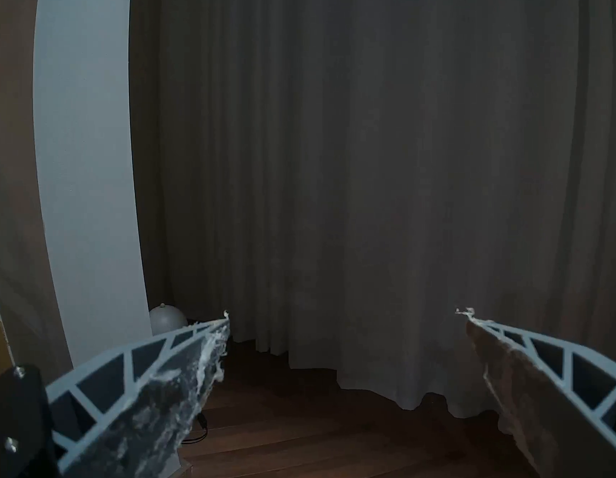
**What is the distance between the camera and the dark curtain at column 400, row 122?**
1.063 metres

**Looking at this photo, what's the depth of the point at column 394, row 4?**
1.006 metres

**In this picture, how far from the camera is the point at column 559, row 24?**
0.771 metres

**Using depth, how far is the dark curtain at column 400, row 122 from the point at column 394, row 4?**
0.381 metres

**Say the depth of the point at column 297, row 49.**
1.237 metres

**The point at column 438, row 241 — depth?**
1.083 metres

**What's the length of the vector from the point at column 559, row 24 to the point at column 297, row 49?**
0.867 metres

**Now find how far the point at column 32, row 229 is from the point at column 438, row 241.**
1.051 metres

